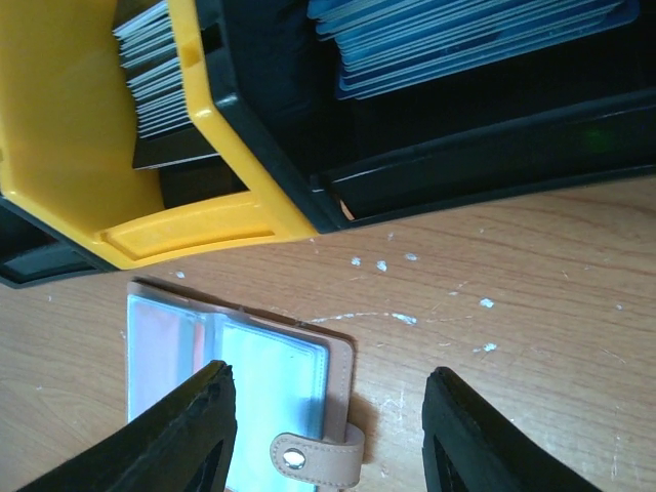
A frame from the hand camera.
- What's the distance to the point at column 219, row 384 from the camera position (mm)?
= 82
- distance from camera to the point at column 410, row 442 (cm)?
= 17.7
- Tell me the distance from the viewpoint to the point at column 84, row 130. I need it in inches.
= 7.5
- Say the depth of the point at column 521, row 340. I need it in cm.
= 15.2
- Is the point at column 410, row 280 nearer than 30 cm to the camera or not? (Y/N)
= Y
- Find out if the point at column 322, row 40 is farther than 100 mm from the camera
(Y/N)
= Y
